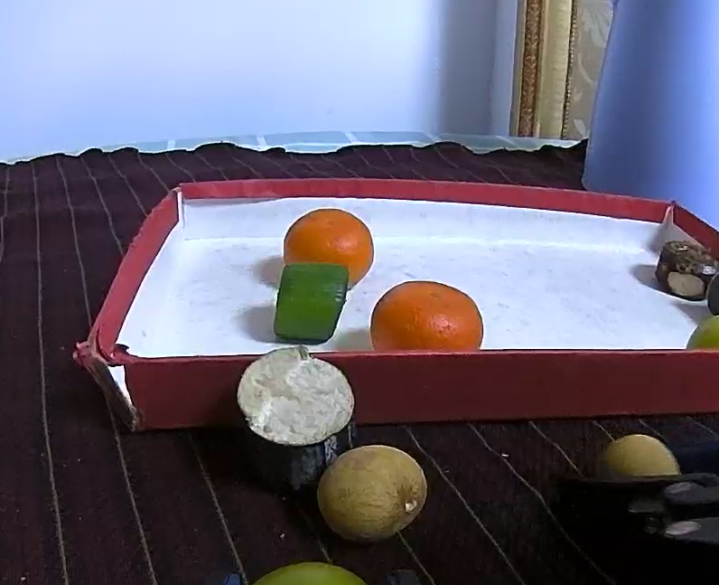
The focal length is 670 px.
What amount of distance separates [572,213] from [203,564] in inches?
12.73

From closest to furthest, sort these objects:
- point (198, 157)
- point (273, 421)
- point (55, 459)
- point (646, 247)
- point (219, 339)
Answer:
1. point (273, 421)
2. point (55, 459)
3. point (219, 339)
4. point (646, 247)
5. point (198, 157)

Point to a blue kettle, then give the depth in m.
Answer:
(695, 85), 0.474 m

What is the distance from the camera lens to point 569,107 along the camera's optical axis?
2.800 ft

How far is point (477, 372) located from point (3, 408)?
0.179 m

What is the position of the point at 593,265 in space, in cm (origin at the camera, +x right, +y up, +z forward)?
(13.9, 2.0, 38.8)

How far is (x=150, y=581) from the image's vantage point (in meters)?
0.166

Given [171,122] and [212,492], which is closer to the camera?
[212,492]

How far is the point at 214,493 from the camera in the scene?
202 mm

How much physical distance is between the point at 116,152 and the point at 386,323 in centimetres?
44.9

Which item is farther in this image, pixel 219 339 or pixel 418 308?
pixel 219 339

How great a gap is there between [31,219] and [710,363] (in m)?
0.426

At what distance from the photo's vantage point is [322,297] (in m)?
0.273

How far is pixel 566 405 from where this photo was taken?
0.241m

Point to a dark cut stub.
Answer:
[297, 410]

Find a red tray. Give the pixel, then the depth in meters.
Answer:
(482,383), 0.229 meters

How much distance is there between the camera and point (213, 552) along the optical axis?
17.8 cm

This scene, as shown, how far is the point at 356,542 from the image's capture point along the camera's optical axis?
0.185 meters

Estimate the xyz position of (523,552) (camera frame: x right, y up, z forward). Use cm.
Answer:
(4.9, -7.4, 18.3)

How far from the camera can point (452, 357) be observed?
221mm
